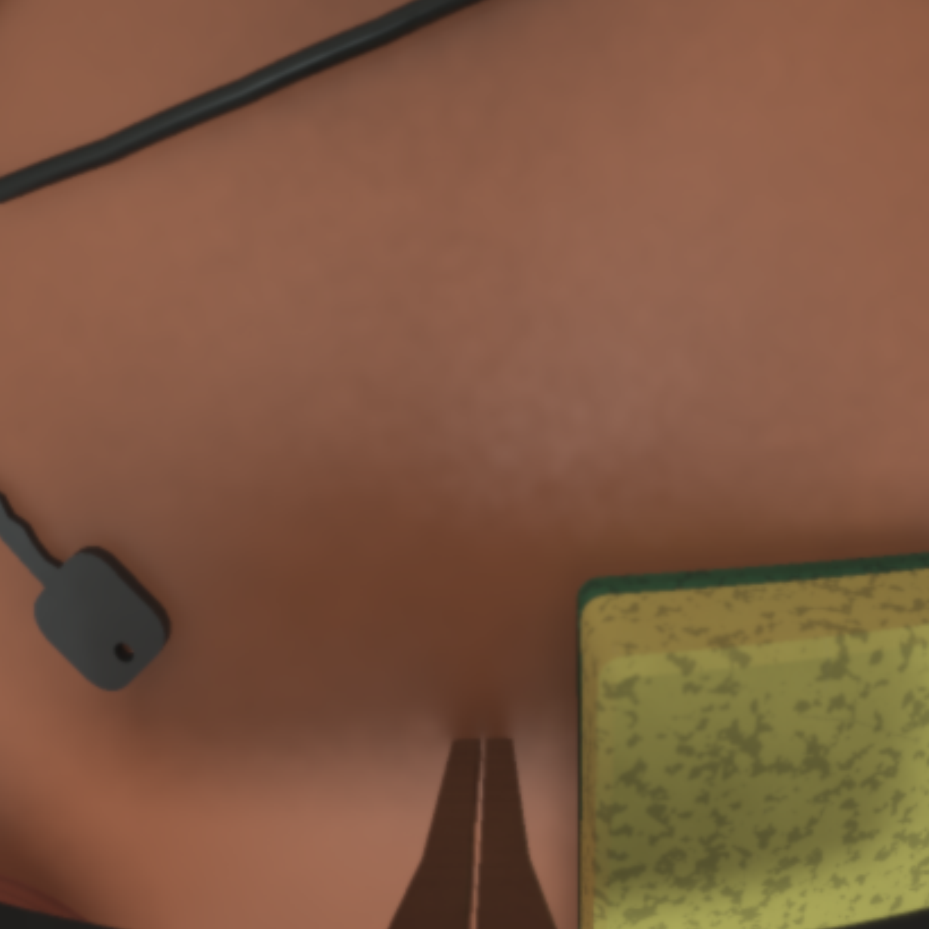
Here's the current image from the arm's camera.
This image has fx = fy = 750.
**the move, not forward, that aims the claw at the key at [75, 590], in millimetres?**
That's 70 millimetres left and 32 millimetres up.

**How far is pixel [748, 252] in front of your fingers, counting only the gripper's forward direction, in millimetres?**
Roughly 8 millimetres.

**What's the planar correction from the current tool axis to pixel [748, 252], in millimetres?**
Needs 42 millimetres right and 83 millimetres up to point at pixel [748, 252].

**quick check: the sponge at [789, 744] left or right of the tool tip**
The answer is right.

